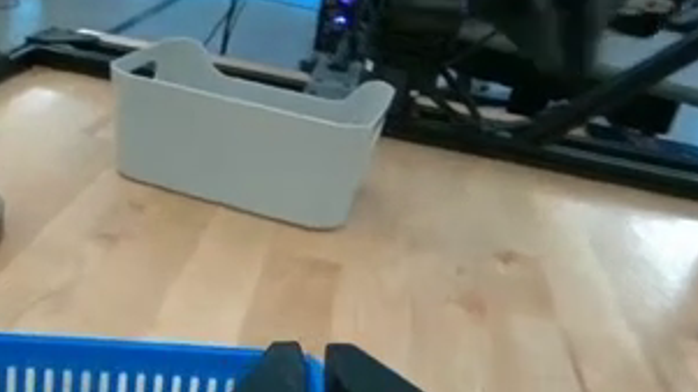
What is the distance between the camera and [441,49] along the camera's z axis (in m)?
0.752

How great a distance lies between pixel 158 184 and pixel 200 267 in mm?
114

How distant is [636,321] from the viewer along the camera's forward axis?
1.695ft

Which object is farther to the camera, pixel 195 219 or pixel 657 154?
pixel 657 154

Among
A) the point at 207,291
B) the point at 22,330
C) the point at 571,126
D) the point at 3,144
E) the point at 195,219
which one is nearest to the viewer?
the point at 22,330

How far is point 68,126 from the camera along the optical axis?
625 mm

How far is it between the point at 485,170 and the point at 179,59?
11.94 inches

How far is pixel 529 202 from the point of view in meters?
0.677

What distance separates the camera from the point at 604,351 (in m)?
0.473

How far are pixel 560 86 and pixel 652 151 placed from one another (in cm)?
16.7

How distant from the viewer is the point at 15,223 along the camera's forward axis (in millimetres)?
456

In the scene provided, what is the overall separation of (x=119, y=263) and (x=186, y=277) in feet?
0.138

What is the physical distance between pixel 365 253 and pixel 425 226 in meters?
0.083

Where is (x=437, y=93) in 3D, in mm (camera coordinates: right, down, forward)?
(86, -103, 791)

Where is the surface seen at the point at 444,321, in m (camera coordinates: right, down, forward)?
(0.056, 0.076, 0.463)

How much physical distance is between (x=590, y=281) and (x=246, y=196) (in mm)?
251

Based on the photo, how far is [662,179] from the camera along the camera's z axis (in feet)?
2.544

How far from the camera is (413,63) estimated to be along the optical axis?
763 mm

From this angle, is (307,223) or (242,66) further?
(242,66)

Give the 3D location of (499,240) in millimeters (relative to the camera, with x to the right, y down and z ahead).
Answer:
(111, 34, 590)

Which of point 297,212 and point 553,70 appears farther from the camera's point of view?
point 297,212

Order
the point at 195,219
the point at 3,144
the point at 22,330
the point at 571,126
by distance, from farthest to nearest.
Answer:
the point at 571,126, the point at 3,144, the point at 195,219, the point at 22,330

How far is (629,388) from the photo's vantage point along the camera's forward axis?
1.447ft
